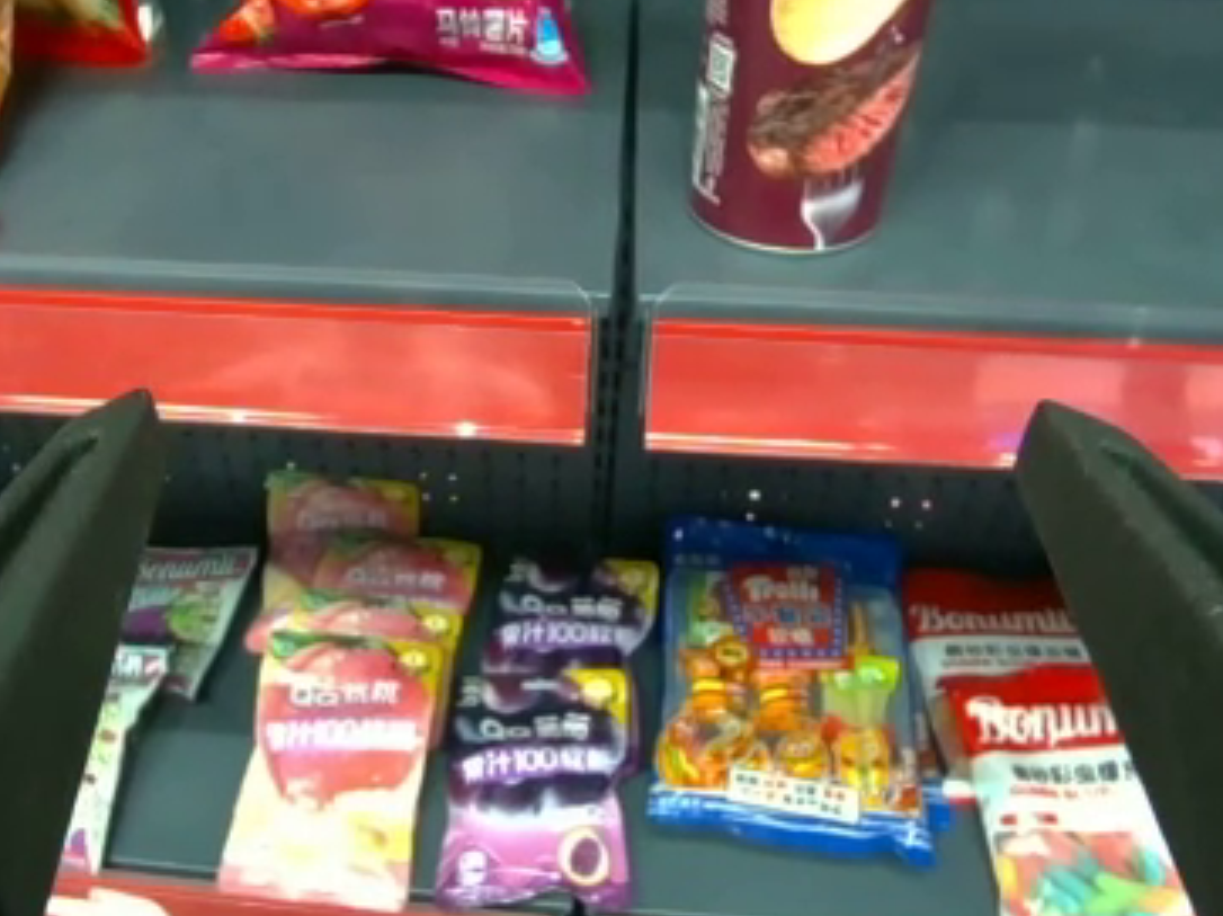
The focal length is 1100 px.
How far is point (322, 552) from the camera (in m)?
0.791
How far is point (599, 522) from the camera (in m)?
0.789
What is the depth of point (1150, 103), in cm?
44.3
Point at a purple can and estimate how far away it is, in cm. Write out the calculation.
Pixel: (819, 45)
Opposite edges: (708, 39), (917, 59)
Size in pixels = √((917 − 708)² + (59 − 39)²) = 210 px
Real size ≈ 6.1 cm
Depth = focal length × real size ÷ size in pixels = 1100 × 6.1 ÷ 210 = 32.0 cm
